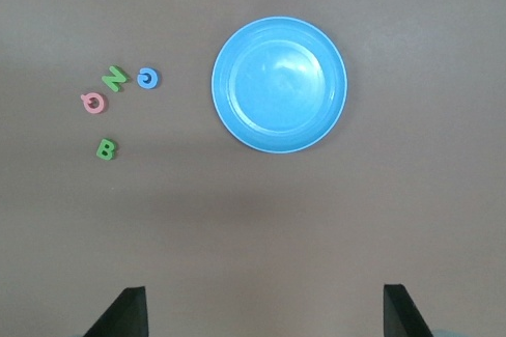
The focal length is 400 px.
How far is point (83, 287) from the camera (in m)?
0.67
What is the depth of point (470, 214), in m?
0.62
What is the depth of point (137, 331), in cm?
14.1
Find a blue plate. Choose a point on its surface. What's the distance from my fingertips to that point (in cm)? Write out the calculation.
Where the fingertips would meet: pixel (265, 292), depth: about 16.4 cm
Blue plate: pixel (279, 83), depth: about 60.5 cm
Forward = object depth - fingertip depth = 60.5 - 16.4 = 44.1 cm
Right of the fingertips: about -0.8 cm
Down from the fingertips: about -15.5 cm
Total distance = sqrt(forward^2 + right^2 + down^2) = sqrt(44.1^2 + (-0.8)^2 + (-15.5)^2) = 46.8 cm
